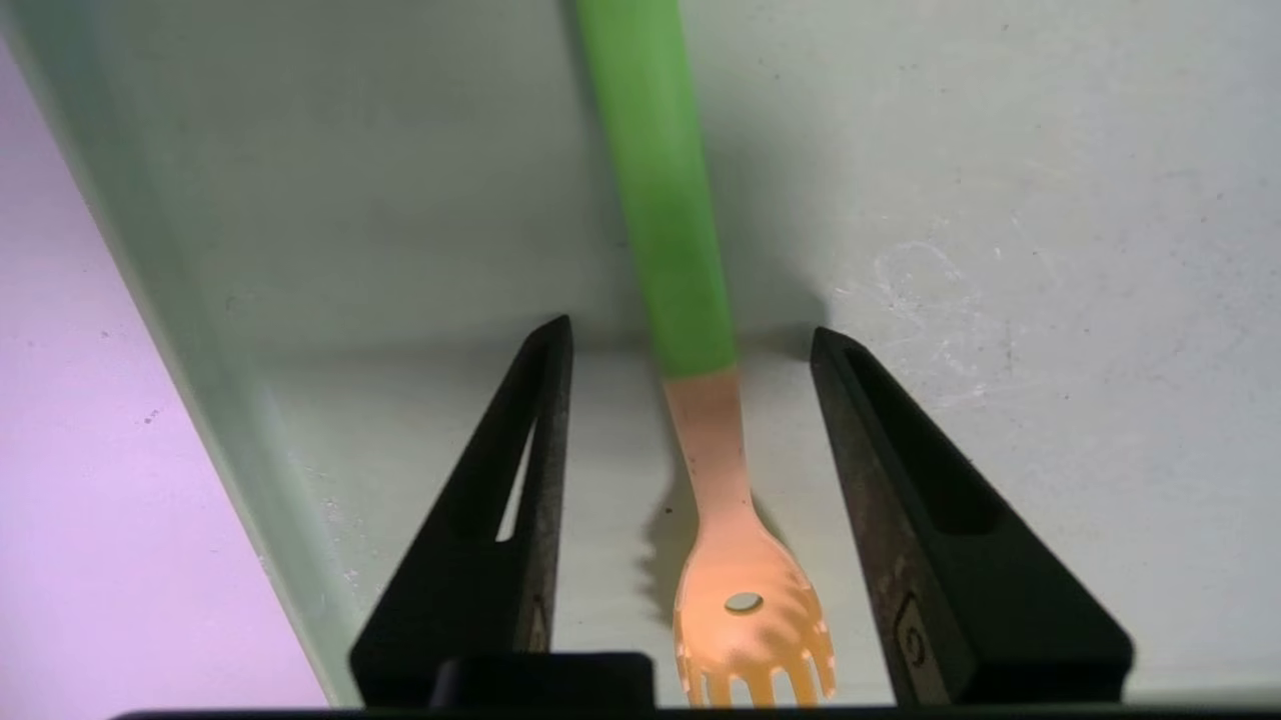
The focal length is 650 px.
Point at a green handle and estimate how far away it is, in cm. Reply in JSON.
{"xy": [633, 41], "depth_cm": 9.1}
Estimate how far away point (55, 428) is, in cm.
13.6
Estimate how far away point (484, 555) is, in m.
0.083
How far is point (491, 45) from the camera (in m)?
0.101
